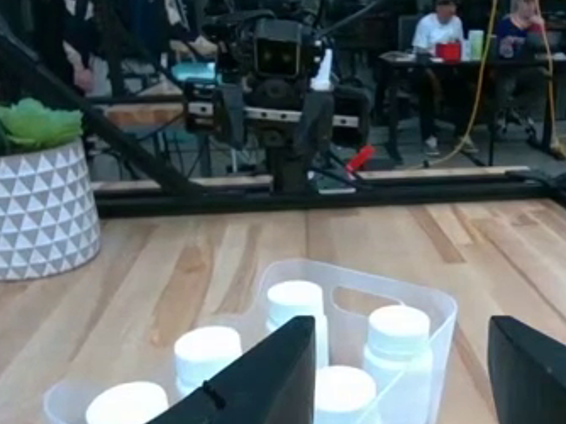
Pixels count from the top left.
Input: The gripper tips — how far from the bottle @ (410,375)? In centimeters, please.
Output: It measures 18.0 centimeters.
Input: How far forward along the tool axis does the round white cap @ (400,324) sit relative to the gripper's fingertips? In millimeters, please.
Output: Approximately 188 millimeters.
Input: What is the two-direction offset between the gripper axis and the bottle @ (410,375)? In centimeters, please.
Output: Move the gripper 1.4 centimeters to the right and 10.2 centimeters down.
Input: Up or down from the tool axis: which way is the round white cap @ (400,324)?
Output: Go down.
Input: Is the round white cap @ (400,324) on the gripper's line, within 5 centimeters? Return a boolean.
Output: False
